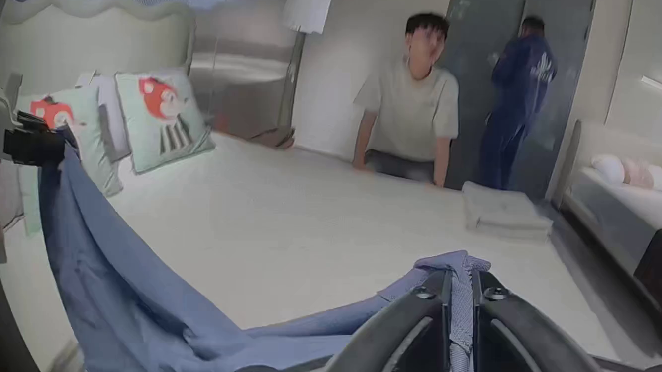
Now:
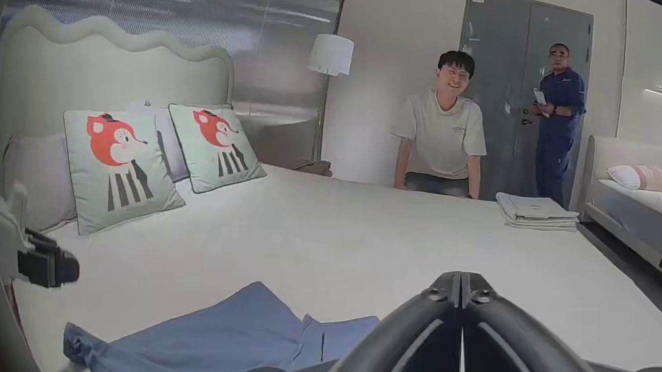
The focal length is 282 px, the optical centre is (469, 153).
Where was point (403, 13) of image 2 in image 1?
out of view
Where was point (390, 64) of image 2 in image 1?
[371, 22]
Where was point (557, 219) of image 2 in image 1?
[526, 228]
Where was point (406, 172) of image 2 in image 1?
[367, 149]
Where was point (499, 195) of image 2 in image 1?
[466, 186]
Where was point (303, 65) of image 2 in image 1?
[277, 18]
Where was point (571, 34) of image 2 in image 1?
[571, 8]
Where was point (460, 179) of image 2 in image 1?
[425, 161]
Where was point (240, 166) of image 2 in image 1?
[185, 140]
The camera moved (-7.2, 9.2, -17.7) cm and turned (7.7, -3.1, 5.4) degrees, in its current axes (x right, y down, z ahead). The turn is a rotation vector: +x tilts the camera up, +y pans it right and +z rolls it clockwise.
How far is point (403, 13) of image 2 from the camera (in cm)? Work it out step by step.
Same point in image 1: out of view, so can't triangulate
Depth by eye: about 270.0 cm
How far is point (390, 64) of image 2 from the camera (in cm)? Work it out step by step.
Same point in image 1: (371, 22)
Lens distortion: too large to triangulate
Depth by eye: about 273.6 cm
